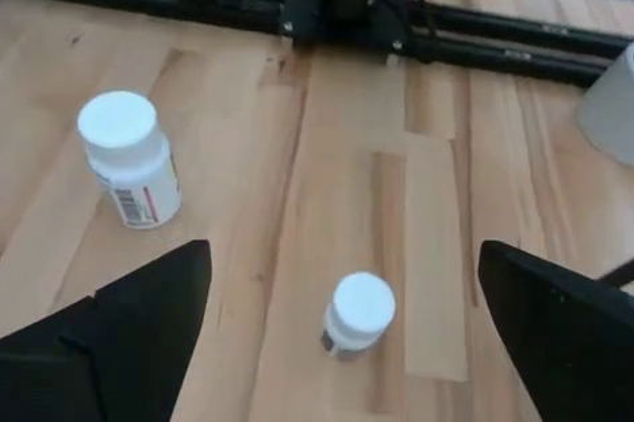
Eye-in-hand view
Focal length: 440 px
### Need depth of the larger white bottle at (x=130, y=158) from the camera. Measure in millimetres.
254 millimetres.

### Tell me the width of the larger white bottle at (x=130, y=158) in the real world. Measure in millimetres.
47 millimetres.

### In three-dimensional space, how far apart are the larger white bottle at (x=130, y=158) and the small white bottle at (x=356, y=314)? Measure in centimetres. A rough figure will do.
15 centimetres.

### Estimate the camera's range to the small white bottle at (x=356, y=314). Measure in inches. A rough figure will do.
9 inches.

